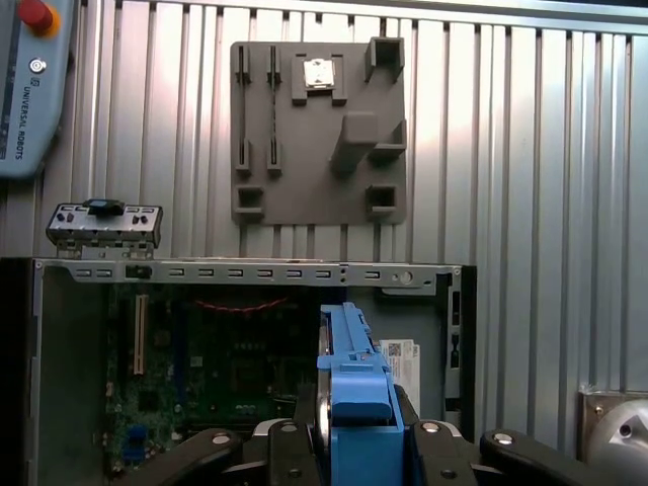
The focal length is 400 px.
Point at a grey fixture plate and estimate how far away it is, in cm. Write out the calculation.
Location: (319, 133)
Opposite edges: (318, 43), (318, 224)
Size in pixels = 224 - 43 = 181 px
Physical size ≈ 21.5 cm
Distance = focal length * physical size / size in pixels = 400 * 21.5 / 181 = 47.5 cm
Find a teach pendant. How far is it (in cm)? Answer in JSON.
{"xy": [30, 81], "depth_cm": 43.0}
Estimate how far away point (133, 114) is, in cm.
47.2
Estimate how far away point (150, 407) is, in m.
0.444
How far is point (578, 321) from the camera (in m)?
0.495
